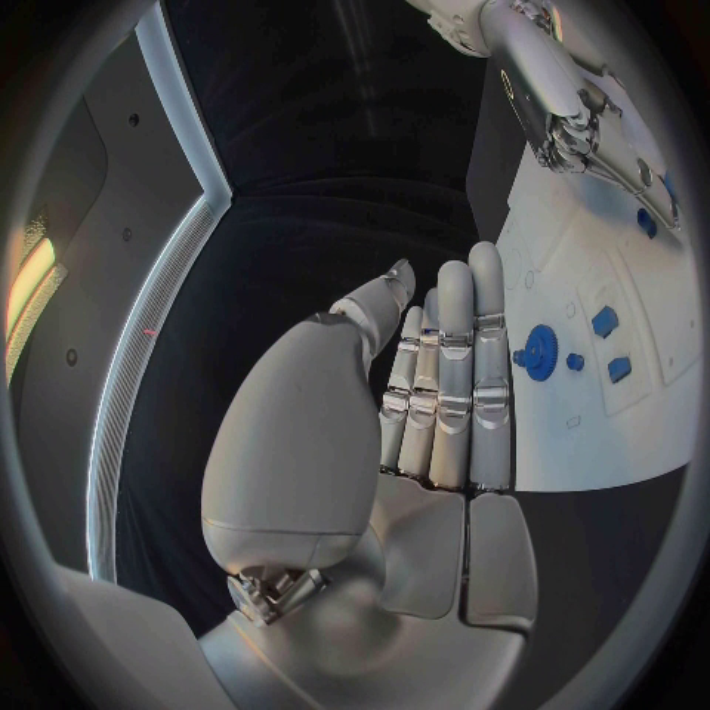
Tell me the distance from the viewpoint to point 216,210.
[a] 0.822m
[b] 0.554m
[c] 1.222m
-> c
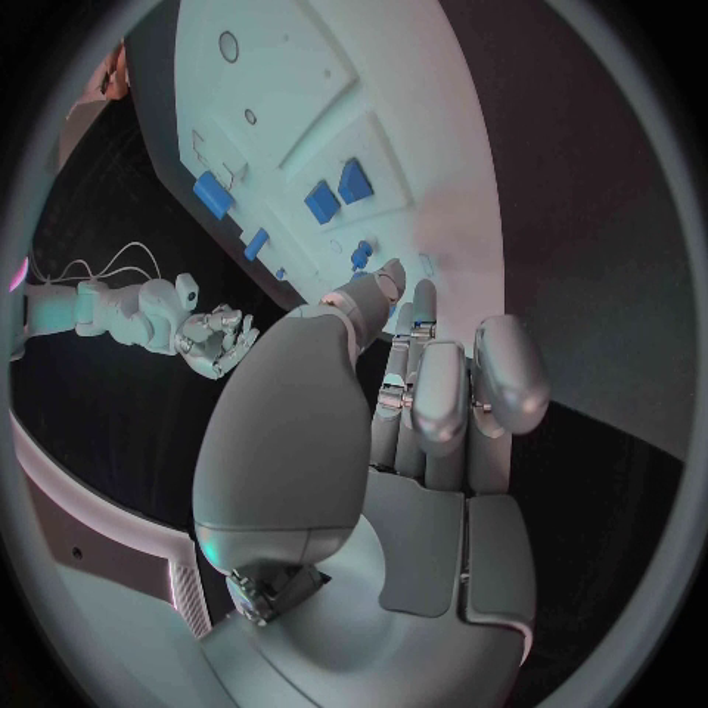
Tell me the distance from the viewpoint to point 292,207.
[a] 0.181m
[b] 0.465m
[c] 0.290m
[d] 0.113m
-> a
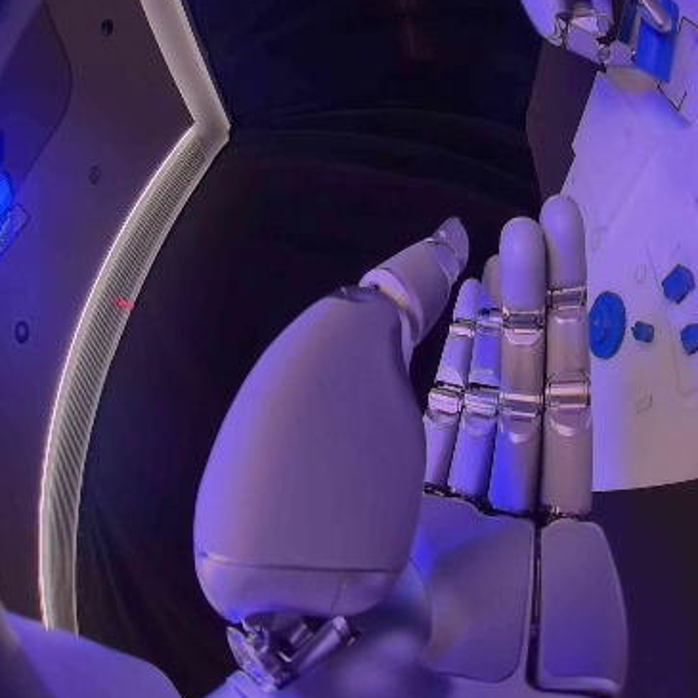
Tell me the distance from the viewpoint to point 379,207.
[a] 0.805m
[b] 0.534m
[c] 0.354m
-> a
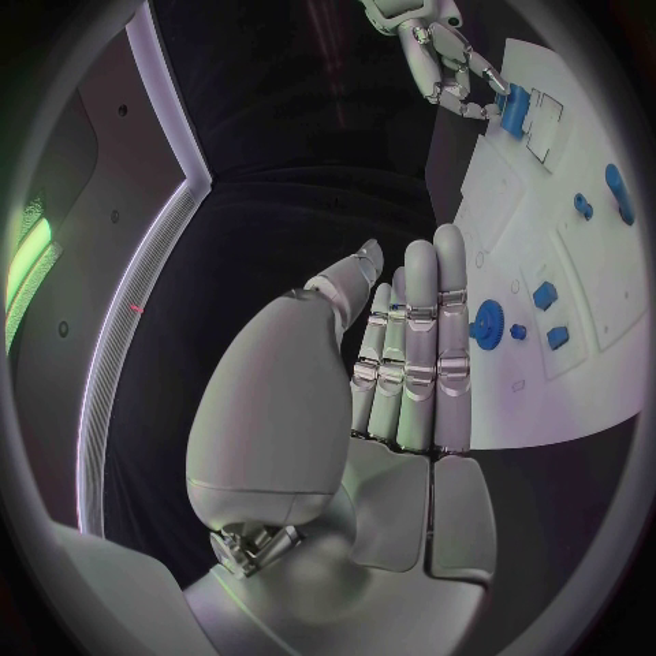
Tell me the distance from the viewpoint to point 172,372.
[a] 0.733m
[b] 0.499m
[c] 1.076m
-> a
